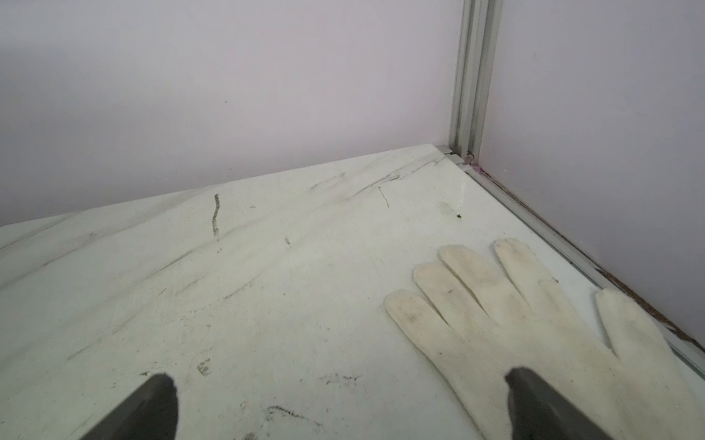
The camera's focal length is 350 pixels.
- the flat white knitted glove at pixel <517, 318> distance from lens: 246 mm
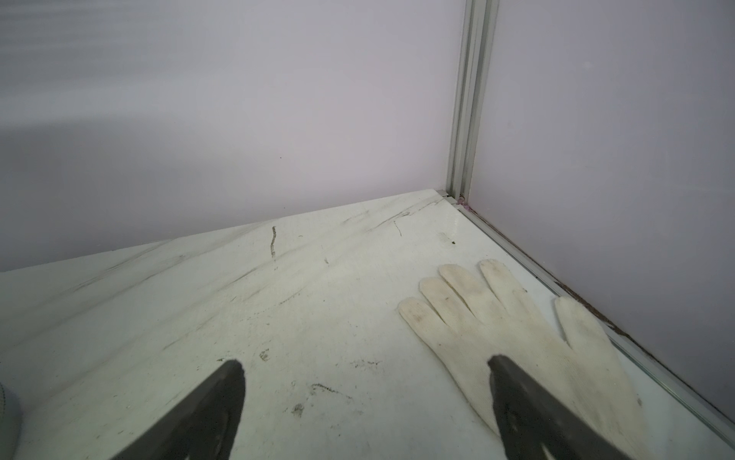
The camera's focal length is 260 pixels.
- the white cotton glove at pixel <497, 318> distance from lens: 234 mm
